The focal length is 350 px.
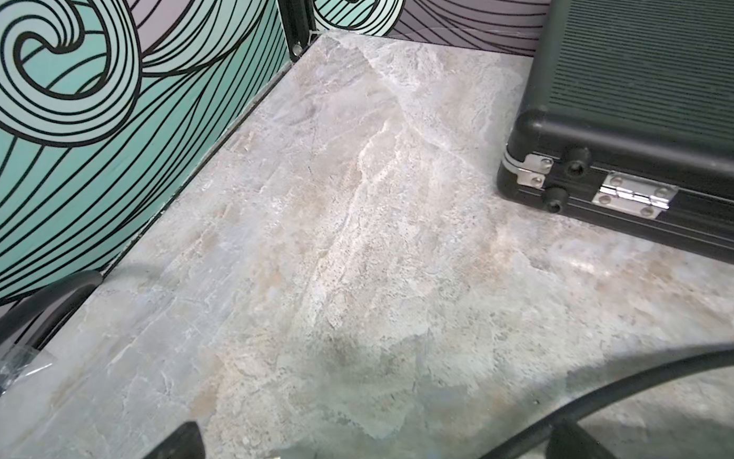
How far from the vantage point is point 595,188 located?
195 mm

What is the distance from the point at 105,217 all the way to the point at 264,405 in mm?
200

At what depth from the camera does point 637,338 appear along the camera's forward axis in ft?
0.591

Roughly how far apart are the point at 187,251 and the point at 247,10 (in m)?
0.256

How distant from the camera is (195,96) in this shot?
330 mm

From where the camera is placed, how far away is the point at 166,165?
1.040 feet

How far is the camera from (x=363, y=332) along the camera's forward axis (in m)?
0.196

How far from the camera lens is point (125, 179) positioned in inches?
11.22

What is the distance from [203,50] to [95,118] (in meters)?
0.117

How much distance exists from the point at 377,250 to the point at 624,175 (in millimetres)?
141

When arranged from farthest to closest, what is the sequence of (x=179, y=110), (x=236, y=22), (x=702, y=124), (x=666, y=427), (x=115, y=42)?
(x=236, y=22) → (x=179, y=110) → (x=115, y=42) → (x=702, y=124) → (x=666, y=427)

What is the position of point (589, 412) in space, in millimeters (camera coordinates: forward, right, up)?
(157, 100, -77)

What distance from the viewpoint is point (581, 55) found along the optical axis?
226 millimetres

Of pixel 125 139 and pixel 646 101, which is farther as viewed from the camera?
pixel 125 139

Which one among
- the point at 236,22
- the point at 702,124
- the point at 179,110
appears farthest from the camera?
the point at 236,22

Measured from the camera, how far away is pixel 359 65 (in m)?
0.364

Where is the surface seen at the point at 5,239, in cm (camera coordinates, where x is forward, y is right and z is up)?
(22.2, -22.1, -0.6)

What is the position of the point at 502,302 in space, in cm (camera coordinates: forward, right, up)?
(19.8, 7.6, -3.9)

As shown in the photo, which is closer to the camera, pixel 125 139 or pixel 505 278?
pixel 505 278

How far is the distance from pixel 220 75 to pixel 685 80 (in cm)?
36.8

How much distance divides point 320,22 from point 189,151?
9.25 inches

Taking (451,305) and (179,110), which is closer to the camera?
(451,305)

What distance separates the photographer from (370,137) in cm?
29.4
